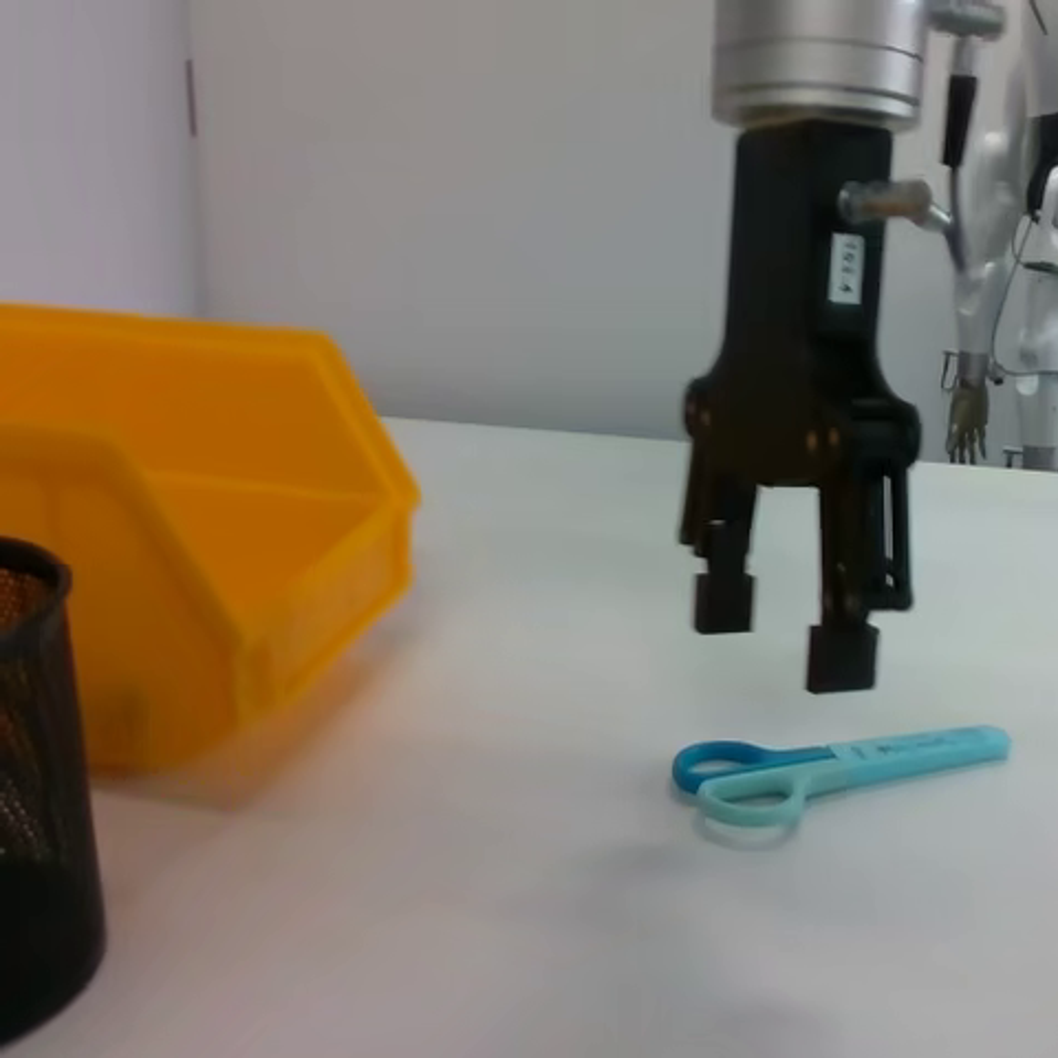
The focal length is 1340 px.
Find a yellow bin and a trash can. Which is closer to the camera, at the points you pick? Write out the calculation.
Yellow bin: pixel (214, 479), depth ≈ 52.5 cm
Trash can: pixel (49, 876), depth ≈ 32.9 cm
Comparison: 32.9 < 52.5
Closer: trash can
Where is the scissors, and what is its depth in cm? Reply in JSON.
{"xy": [730, 776], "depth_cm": 43.5}
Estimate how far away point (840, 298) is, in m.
0.34
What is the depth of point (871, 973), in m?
0.36
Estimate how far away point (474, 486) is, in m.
0.73
